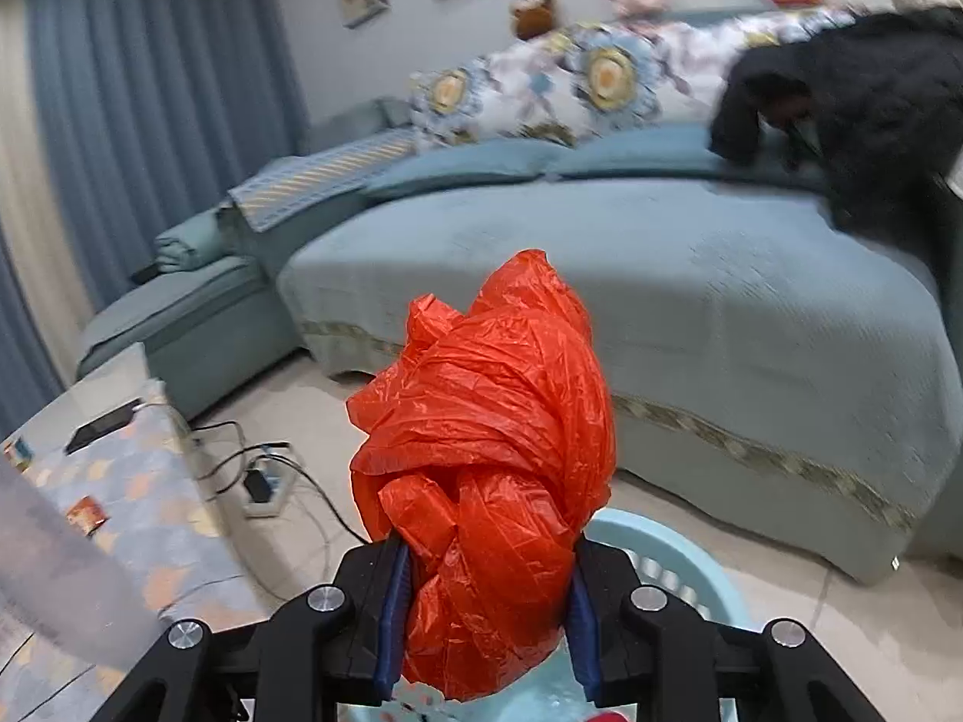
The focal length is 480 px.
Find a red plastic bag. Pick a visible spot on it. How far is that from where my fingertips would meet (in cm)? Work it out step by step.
Where the fingertips would meet: pixel (493, 527), depth ~ 12.9 cm
Red plastic bag: pixel (487, 456), depth ~ 9.3 cm
Ahead = object depth - fingertip depth = 9.3 - 12.9 = -3.6 cm
Right of the fingertips ~ -0.1 cm
Down from the fingertips ~ -2.5 cm
Straight-line distance = sqrt(ahead**2 + right**2 + down**2) = sqrt((-3.6)**2 + (-0.1)**2 + (-2.5)**2) = 4.4 cm
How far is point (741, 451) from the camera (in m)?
0.56
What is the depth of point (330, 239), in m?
1.15
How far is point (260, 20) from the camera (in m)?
1.82
